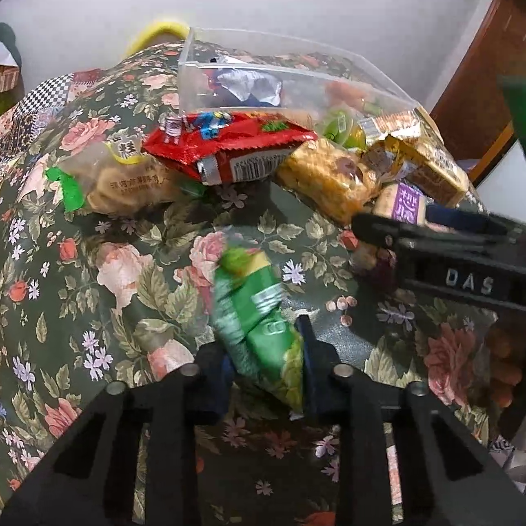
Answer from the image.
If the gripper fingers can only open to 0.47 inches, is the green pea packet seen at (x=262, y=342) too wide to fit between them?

Yes

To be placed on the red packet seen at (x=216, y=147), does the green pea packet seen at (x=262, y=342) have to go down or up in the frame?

Up

